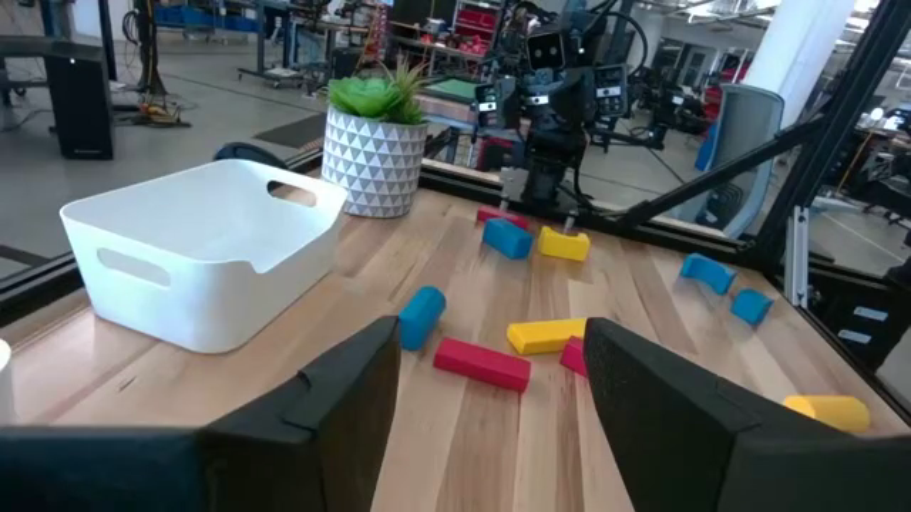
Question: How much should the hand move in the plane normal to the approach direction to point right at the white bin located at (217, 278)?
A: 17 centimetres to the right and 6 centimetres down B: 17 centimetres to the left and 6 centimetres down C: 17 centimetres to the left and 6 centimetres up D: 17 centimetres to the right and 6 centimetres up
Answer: B

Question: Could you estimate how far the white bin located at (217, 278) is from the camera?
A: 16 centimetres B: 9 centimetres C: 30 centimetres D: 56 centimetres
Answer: C

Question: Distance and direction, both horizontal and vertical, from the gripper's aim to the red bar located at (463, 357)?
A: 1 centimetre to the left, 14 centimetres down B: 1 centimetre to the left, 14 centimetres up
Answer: A

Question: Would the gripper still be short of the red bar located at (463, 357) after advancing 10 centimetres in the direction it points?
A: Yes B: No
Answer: A

